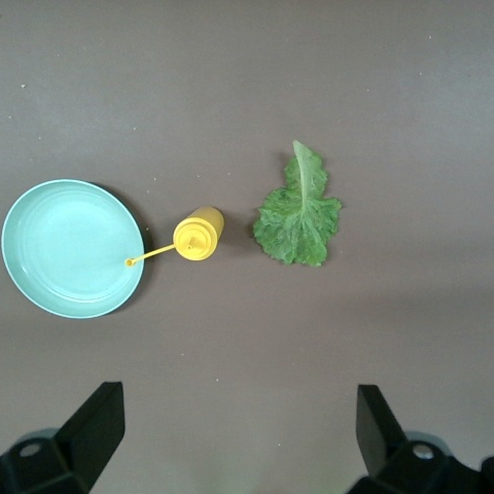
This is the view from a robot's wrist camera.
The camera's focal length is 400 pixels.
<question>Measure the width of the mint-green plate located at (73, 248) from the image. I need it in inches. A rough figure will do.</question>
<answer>roughly 8in</answer>
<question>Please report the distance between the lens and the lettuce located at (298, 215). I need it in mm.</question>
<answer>Somewhere near 545mm.</answer>
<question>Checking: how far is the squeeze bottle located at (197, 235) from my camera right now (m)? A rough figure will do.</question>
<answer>Its depth is about 0.42m.</answer>
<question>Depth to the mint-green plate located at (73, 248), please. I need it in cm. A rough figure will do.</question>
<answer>I'd say 57cm.</answer>
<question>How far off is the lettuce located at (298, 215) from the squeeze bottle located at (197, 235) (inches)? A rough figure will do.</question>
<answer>They're about 7in apart.</answer>
